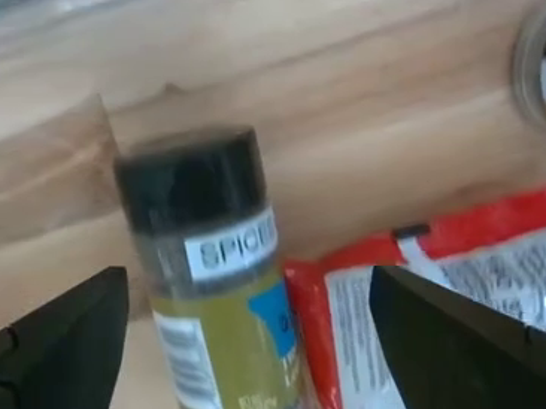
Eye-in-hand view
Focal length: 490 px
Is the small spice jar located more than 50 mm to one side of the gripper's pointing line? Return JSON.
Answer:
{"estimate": false}
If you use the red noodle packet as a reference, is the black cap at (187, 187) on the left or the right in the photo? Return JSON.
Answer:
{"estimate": "left"}
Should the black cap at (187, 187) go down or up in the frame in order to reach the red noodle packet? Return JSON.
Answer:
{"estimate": "down"}
